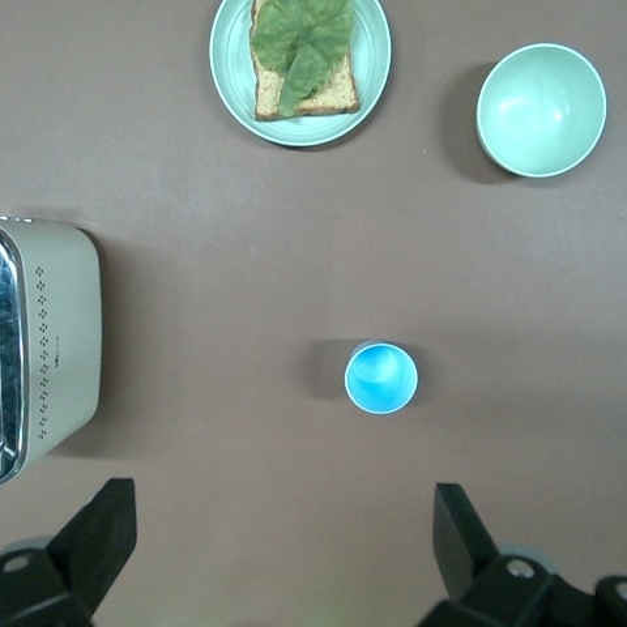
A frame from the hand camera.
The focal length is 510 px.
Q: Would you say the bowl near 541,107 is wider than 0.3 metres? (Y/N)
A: N
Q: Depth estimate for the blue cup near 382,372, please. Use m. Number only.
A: 0.605
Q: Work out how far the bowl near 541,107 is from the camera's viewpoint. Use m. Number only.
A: 0.568
